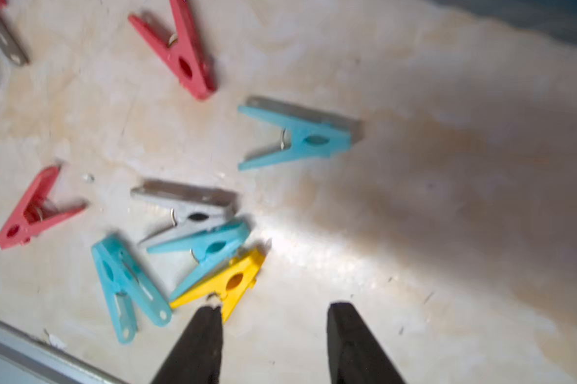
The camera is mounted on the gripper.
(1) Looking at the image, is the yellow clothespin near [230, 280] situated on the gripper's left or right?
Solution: left
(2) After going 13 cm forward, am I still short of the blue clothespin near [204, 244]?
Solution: no
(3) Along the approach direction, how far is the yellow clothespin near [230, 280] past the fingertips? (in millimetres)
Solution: 59
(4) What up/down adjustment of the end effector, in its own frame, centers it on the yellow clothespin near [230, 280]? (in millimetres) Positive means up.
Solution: -46
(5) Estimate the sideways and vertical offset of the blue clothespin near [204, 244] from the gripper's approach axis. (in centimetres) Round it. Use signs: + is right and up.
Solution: (-4, -3)
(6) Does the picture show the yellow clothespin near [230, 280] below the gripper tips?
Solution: no
